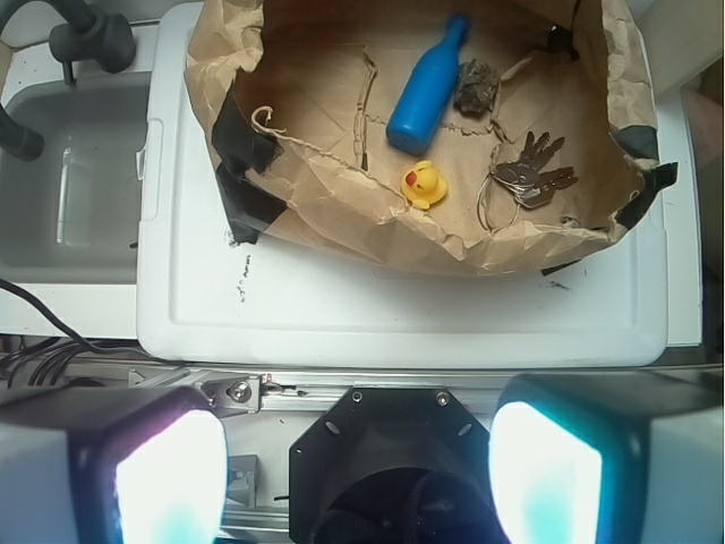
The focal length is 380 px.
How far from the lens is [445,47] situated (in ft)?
0.888

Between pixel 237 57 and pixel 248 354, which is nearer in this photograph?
pixel 237 57

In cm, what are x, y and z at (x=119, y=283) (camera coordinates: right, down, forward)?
(-18.9, 0.5, 30.6)

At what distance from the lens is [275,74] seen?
0.958 feet

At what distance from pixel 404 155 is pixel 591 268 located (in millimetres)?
167

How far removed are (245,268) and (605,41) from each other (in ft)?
0.879

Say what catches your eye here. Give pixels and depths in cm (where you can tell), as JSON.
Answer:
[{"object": "silver keys", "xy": [534, 175], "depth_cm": 28.1}, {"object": "paper bowl", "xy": [340, 221]}]

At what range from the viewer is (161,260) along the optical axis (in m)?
0.287

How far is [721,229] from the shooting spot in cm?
27.5

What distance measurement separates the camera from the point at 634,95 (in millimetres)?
179

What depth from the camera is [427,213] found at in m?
0.286

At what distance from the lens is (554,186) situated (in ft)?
0.913

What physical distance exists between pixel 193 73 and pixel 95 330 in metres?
0.227

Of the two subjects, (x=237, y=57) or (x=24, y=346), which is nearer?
(x=237, y=57)

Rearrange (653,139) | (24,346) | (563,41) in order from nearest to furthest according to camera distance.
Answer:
1. (653,139)
2. (563,41)
3. (24,346)

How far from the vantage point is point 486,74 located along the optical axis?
264 mm

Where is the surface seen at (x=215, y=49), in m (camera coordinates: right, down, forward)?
(-0.067, -0.120, 0.189)

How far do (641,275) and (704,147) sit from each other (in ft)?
0.425
